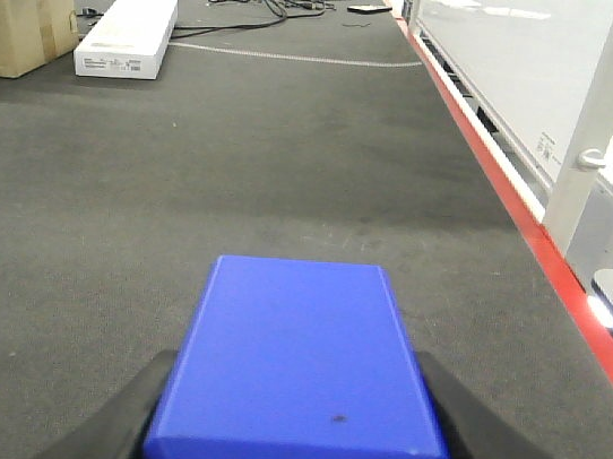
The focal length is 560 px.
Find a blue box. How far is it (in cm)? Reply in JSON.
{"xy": [292, 317], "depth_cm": 11.3}
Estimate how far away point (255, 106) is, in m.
0.951
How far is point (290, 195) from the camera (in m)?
0.687
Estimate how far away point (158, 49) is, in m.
1.055
